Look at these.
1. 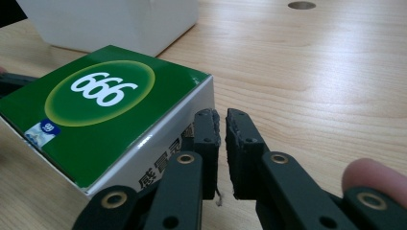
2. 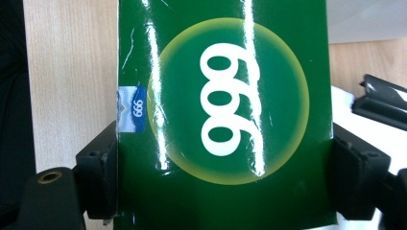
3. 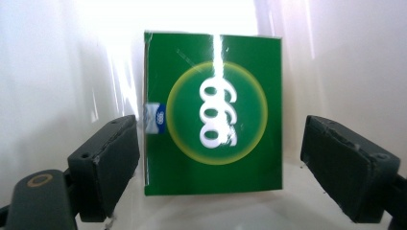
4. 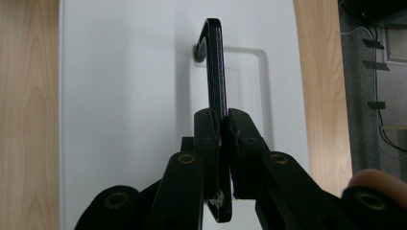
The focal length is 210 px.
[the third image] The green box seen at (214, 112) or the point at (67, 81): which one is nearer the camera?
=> the green box seen at (214, 112)
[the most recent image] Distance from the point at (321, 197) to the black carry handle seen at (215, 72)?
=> I get 7.2cm.
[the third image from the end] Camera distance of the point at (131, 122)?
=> I'd say 7.5cm.
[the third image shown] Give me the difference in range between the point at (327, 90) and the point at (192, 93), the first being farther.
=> About 9.3cm.
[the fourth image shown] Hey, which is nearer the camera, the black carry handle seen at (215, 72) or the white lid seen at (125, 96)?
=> Should be the black carry handle.
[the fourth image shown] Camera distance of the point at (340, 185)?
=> Maybe 35.4cm.
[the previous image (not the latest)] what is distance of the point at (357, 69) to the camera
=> The point at (357, 69) sits about 20.9cm away.
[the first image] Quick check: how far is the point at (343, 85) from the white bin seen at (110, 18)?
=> Looks like 26.4cm.
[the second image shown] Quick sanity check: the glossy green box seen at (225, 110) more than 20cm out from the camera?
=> No.
